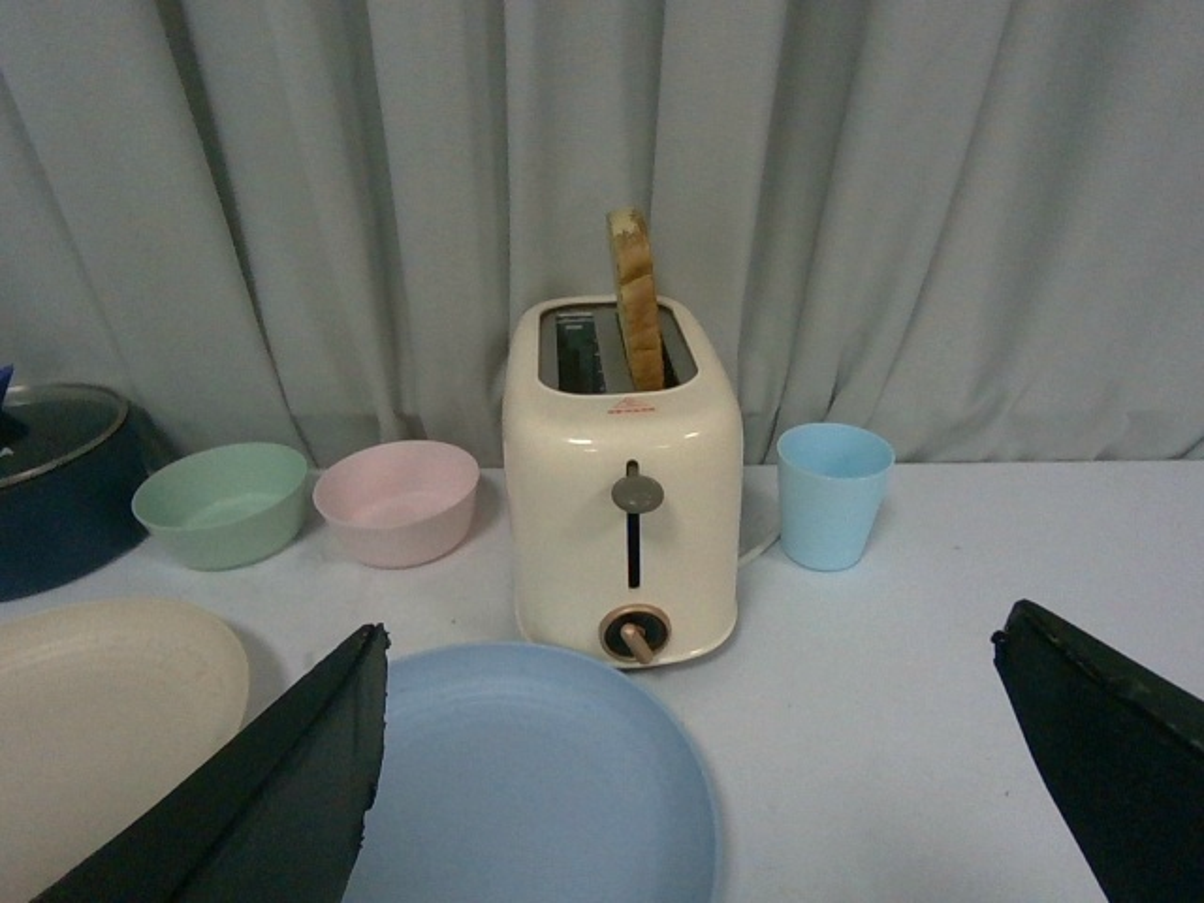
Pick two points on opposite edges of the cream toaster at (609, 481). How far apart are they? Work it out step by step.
Real size ≈ 12.2 cm
Edge pixels: (506, 481), (740, 481)
Size in pixels = 740 − 506 = 234 px
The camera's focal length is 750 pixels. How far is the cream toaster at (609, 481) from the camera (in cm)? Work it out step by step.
Depth = focal length × real size ÷ size in pixels = 750 × 12.2 ÷ 234 = 39.1 cm
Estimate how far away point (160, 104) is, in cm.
46.2
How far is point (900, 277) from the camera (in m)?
0.52
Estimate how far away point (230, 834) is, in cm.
6.9
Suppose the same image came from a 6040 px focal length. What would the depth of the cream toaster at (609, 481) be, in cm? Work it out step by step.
Depth = focal length × real size ÷ size in pixels = 6040 × 12.2 ÷ 234 = 314.9 cm
